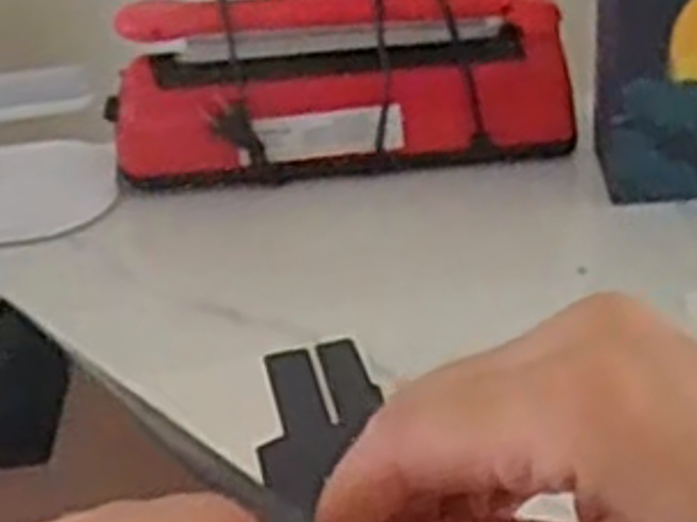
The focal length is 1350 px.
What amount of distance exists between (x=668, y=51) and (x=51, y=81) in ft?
1.291

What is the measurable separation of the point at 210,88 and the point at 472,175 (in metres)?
0.185

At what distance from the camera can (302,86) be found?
2.758 feet

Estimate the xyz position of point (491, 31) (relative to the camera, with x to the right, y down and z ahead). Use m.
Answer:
(0.090, -0.145, 0.845)

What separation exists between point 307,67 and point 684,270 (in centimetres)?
26.0

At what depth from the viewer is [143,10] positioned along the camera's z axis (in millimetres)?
836

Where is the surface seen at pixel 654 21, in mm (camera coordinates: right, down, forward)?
(176, -138, 775)

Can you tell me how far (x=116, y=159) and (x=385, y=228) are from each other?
18.4 centimetres

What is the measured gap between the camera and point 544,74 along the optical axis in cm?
84.4

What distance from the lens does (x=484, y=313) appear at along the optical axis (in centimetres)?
92.2

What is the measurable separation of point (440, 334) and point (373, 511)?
2.067 feet

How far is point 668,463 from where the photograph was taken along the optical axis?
0.858ft

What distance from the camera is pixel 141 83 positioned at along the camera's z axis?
851 millimetres

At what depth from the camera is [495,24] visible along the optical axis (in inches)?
33.31

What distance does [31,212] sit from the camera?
2.874ft

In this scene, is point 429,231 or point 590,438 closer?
point 590,438

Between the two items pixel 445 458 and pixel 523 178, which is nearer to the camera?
pixel 445 458

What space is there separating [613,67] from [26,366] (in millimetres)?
517

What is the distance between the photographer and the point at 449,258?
910 millimetres

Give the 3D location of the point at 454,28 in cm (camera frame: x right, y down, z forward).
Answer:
(6.6, -14.5, 83.5)

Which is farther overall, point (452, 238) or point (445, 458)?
point (452, 238)
